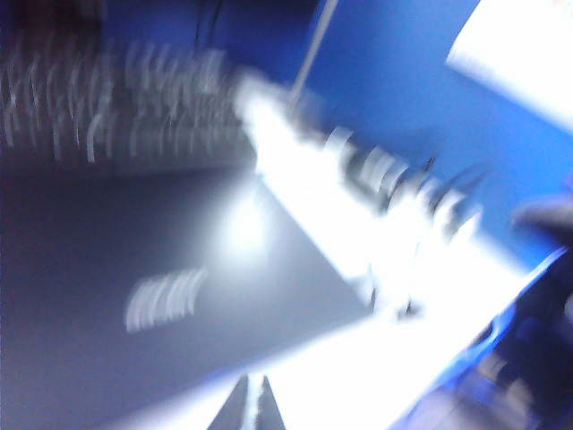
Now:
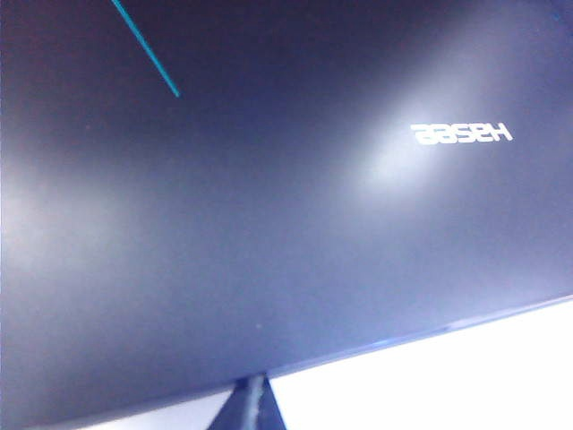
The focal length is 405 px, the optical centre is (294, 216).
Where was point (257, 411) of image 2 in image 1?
on the gripper
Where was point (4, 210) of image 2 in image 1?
out of view
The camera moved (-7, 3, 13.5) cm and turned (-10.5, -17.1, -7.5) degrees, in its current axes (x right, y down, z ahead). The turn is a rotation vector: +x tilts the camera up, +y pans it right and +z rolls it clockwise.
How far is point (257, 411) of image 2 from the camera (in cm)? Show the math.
Same point in image 1: it moves with the camera, so can't triangulate
Depth by eye ≈ 7.9 cm
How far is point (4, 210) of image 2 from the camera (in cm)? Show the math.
Same point in image 1: out of view, so can't triangulate
Depth by eye ≈ 10.9 cm
